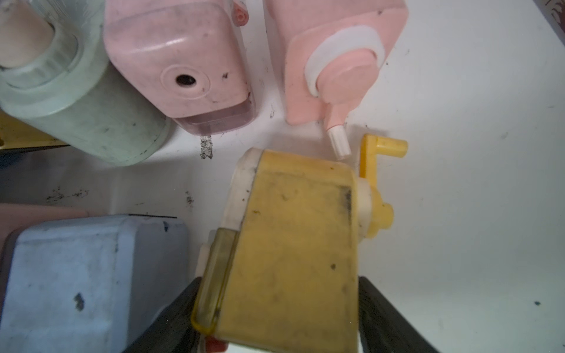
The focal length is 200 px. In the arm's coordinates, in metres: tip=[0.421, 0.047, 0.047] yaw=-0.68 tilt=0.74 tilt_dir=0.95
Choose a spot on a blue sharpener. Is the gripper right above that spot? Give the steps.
Blue sharpener: at (76, 274)
Going straight down, the gripper lands at: (282, 287)
Offset right in the image: about -0.085 m
Offset up in the image: about 0.007 m
Image right, in the arm's axes = (cos(yaw), sin(yaw)) = (cos(-0.68), sin(-0.68)) = (0.778, -0.629)
Image up, in the arm's axes = (-sin(yaw), cos(yaw)) = (0.629, 0.778)
Move = offset right * image right + offset up * image up = -0.085 * (0.778, -0.629) + 0.007 * (0.629, 0.778) = (-0.062, 0.059) m
New position = tip + move = (0.421, 0.047) + (-0.062, 0.059) = (0.359, 0.106) m
Length of the move = sqrt((-0.062)^2 + 0.059^2) = 0.086 m
Lined up (within 0.02 m)? 0.086 >= 0.02, so no
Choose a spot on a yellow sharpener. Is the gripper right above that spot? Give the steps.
Yellow sharpener: at (290, 238)
Going straight down, the gripper lands at: (282, 287)
Offset right in the image: about 0.004 m
Offset up in the image: about 0.022 m
Image right, in the arm's axes = (cos(yaw), sin(yaw)) = (cos(-0.68), sin(-0.68)) = (0.778, -0.629)
Image up, in the arm's axes = (-sin(yaw), cos(yaw)) = (0.629, 0.778)
Move = offset right * image right + offset up * image up = 0.004 * (0.778, -0.629) + 0.022 * (0.629, 0.778) = (0.017, 0.015) m
New position = tip + move = (0.421, 0.047) + (0.017, 0.015) = (0.438, 0.062) m
Length of the move = sqrt(0.017^2 + 0.015^2) = 0.023 m
Lined up (within 0.02 m)? 0.023 >= 0.02, so no
